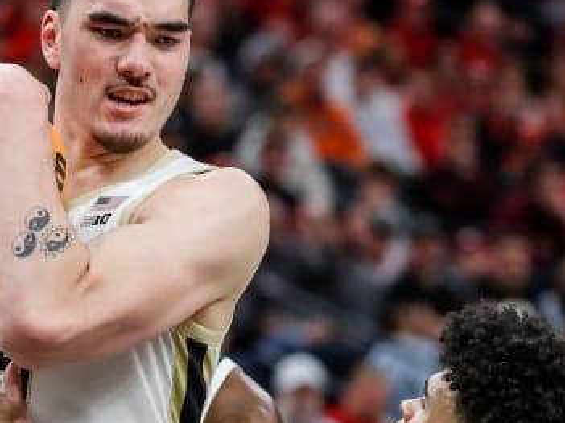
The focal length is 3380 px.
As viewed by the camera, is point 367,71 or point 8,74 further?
point 367,71

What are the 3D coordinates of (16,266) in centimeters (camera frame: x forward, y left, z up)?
(618, 49, -10)

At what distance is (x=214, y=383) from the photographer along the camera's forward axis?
8.04 metres

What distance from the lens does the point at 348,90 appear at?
2271cm

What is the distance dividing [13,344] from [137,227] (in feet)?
1.39

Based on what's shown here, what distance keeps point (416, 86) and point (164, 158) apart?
15.9m

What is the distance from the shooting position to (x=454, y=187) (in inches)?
853

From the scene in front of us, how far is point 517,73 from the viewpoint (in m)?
24.3

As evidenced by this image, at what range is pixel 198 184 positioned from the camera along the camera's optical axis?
679 cm

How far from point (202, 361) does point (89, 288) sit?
0.65 metres

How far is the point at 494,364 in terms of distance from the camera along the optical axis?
266 inches

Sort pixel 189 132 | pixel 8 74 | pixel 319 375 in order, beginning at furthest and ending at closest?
pixel 189 132, pixel 319 375, pixel 8 74

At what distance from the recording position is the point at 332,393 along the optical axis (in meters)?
16.7

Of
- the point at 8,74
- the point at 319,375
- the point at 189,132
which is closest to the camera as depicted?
the point at 8,74

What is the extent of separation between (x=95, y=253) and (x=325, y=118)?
604 inches

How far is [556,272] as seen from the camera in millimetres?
20268

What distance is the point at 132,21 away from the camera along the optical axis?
6.91 meters

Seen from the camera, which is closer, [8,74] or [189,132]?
[8,74]

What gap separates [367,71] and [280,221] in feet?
12.6

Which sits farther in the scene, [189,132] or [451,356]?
[189,132]

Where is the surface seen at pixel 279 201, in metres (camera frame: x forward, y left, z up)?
(19.21, 0.02, 0.05)

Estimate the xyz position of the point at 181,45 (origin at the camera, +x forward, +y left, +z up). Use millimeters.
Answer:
(7061, 212, 347)

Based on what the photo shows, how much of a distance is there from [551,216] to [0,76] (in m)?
15.1
